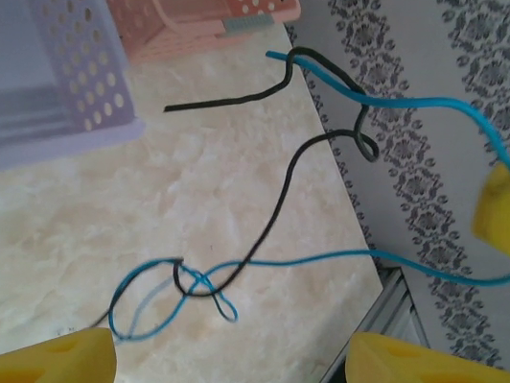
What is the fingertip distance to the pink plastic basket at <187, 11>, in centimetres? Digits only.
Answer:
40.0
